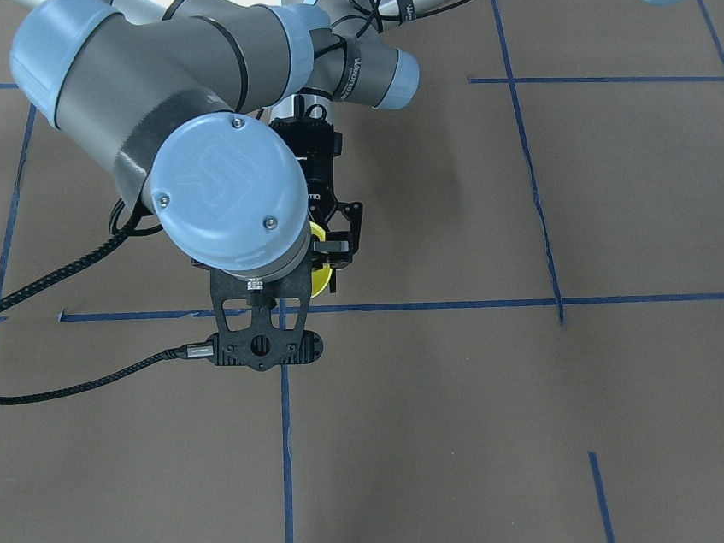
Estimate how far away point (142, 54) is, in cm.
32.9
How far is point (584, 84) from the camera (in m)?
1.022
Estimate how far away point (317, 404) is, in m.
0.781
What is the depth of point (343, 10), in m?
0.779
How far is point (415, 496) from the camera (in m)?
0.746
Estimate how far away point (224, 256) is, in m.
0.299
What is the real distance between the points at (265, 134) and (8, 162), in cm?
77.6
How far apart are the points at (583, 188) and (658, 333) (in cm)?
24.3
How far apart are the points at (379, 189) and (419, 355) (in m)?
0.264
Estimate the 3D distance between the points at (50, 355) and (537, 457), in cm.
65.9
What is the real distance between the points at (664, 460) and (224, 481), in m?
0.574
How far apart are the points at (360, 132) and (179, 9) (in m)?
0.559
